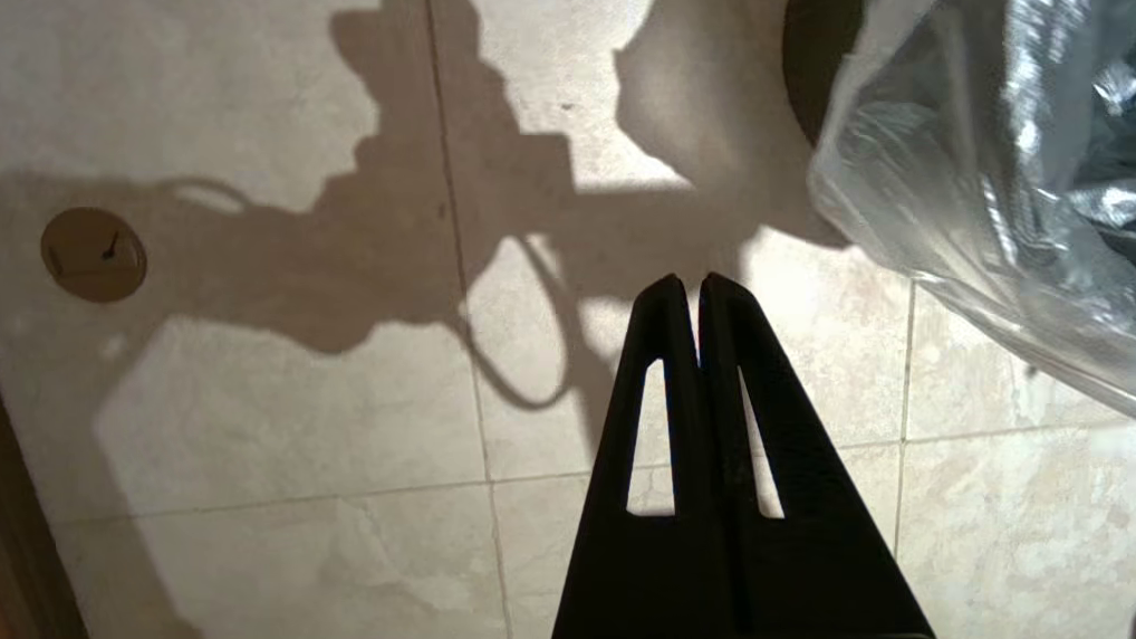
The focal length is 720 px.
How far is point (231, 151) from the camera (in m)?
0.436
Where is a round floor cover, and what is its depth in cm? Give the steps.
Location: (93, 254)
Endpoints: (54, 279), (134, 230)
Apparent size = √((134 − 54)² + (279 − 230)²) = 94 px
Actual size ≈ 6.0 cm
Distance from the camera = focal length × actual size / apparent size = 720 × 6.0 / 94 = 46.0 cm
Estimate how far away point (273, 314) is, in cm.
46.7
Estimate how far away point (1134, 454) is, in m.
0.553
